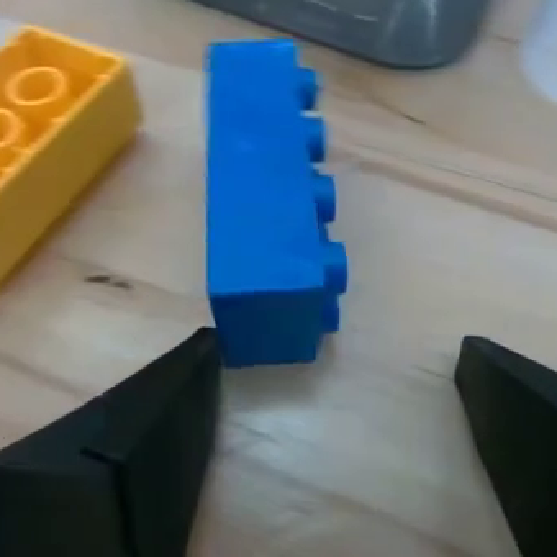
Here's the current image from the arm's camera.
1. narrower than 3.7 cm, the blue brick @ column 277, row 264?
Yes
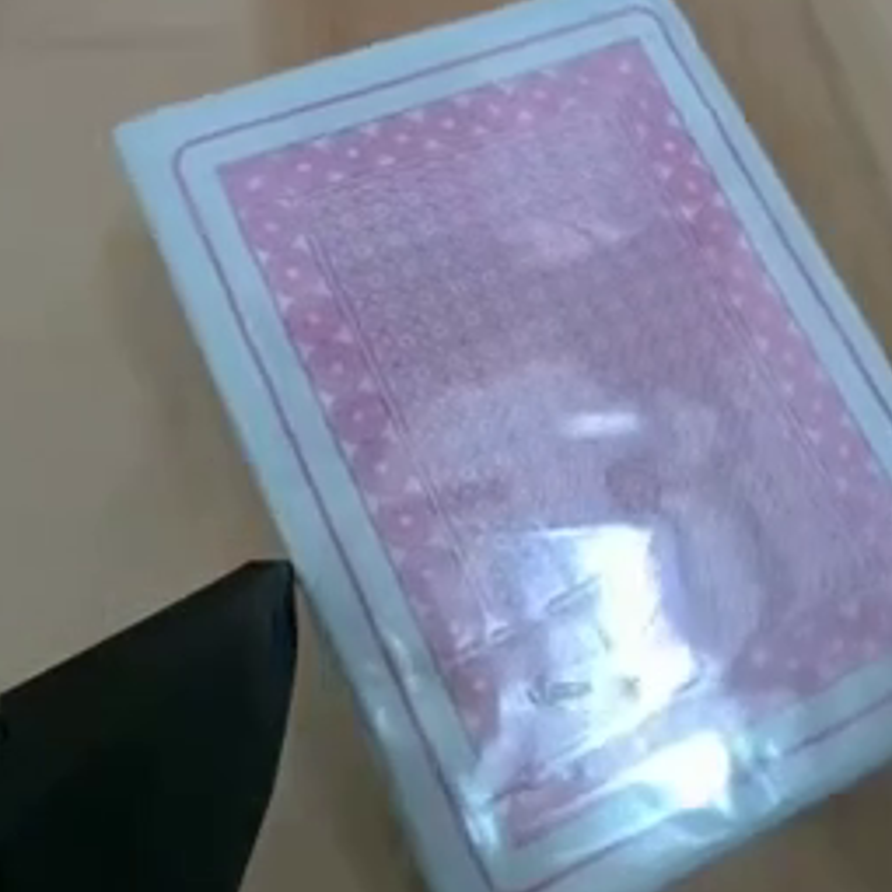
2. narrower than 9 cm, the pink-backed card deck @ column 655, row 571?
Yes
